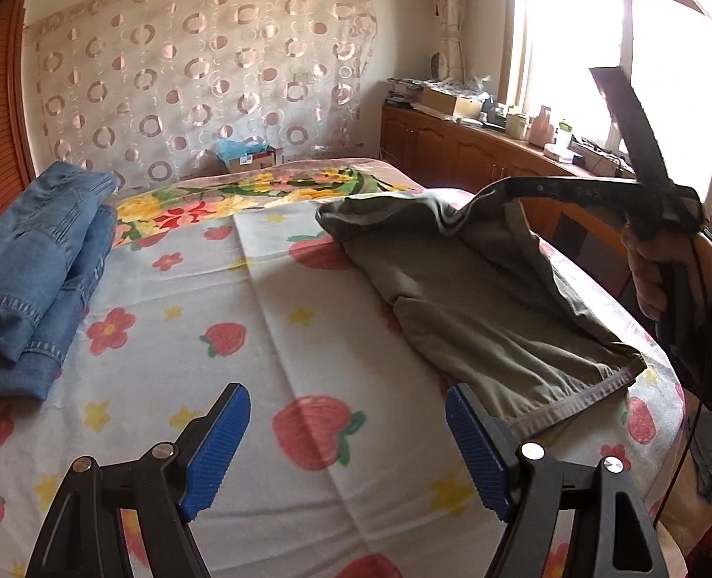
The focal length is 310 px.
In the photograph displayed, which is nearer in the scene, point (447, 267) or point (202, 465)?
point (202, 465)

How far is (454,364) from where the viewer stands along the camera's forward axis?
0.19 meters

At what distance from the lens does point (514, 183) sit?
22.3cm

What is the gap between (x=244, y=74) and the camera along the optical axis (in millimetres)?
1417

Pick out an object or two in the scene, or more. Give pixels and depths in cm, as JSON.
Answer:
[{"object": "cardboard box", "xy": [251, 160], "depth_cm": 156.4}, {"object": "strawberry-print sheet", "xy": [304, 325], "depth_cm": 22.1}, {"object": "elastic waistband", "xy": [580, 390], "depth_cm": 17.0}, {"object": "cluttered wooden cabinet", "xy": [455, 144], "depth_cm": 150.8}]

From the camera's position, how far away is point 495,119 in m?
1.51

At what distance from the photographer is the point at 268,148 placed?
1.68 meters

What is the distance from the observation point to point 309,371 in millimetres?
190

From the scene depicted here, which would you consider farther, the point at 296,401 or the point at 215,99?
the point at 215,99

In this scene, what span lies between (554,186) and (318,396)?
0.23 metres

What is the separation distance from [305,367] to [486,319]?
0.14 meters

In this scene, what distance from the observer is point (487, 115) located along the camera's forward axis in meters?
1.52

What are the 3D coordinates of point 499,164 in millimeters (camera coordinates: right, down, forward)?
(692, -610, 1312)

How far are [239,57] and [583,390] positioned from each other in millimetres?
2005

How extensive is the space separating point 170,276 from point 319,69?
187.3 centimetres

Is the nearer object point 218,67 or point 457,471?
point 457,471

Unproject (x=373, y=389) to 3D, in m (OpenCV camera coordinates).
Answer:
(0.011, 0.061, 0.183)

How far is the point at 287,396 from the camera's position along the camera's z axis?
0.17 meters
